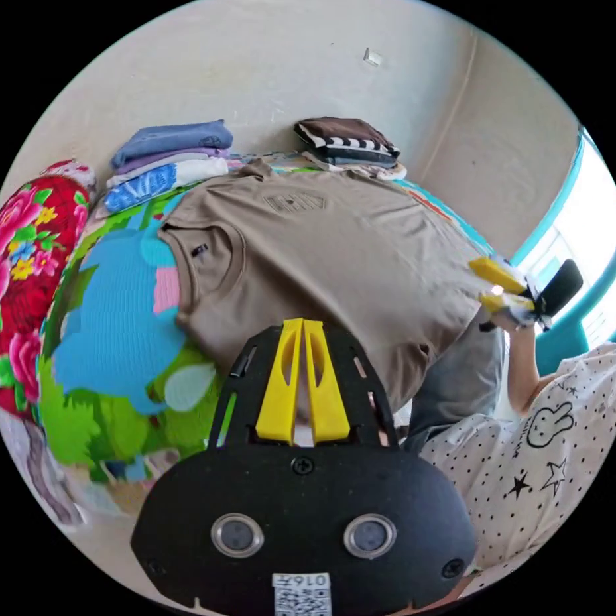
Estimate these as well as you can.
Could you check which is nearer to the camera, point 290,331 or point 270,398?
Point 270,398
depth of point 235,309
25.0 cm
How far away from the viewer does point 342,295 sit?
28.8 cm
Range to point 179,219?
35.5 cm
What distance is point 271,246 from the camera at?
33.6 cm
If I'm looking through this camera, how far away is point 349,299?
28.7 cm
How much distance lies between point 270,398 and point 235,309, point to point?
20.3 cm
